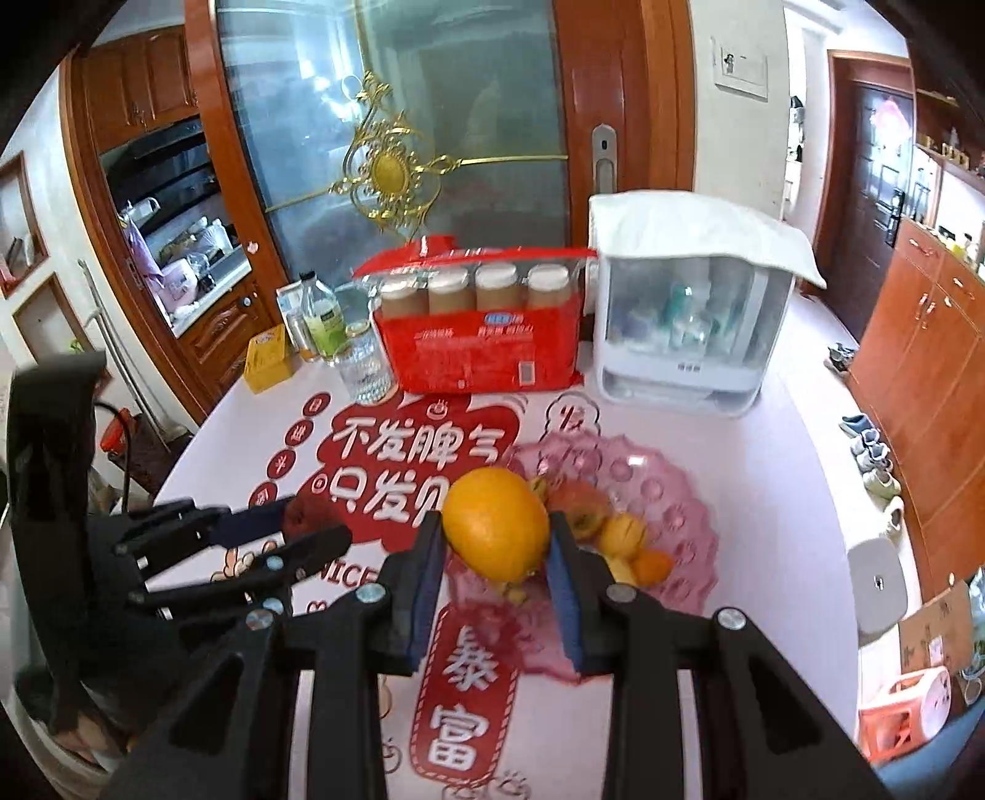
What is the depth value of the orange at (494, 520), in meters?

0.103 m.

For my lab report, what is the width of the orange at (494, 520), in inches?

1.4 in.

